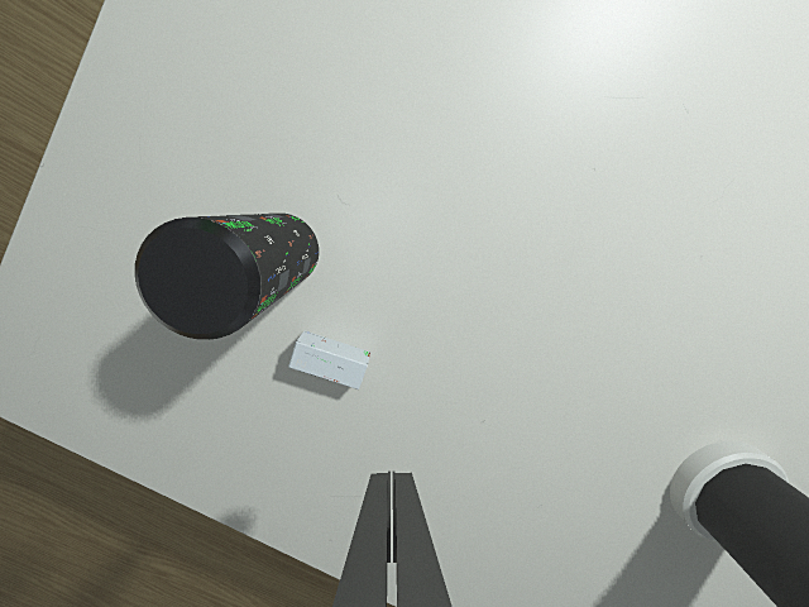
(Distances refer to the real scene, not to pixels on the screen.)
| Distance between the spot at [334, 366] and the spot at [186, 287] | 0.14 m |
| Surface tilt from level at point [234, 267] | 0 deg |
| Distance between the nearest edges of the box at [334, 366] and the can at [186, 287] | 0.04 m |
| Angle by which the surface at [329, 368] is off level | 0 deg |
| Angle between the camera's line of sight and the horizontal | 76 deg |
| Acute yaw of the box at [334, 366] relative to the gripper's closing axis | 19 deg |
